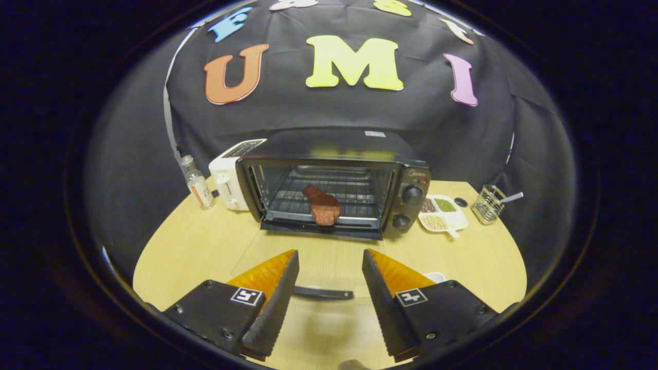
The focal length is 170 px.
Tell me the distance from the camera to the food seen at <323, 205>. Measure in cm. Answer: Approx. 32.7 centimeters
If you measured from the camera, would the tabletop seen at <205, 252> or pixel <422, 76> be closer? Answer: The tabletop seen at <205, 252>
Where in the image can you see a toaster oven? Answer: <337, 183>
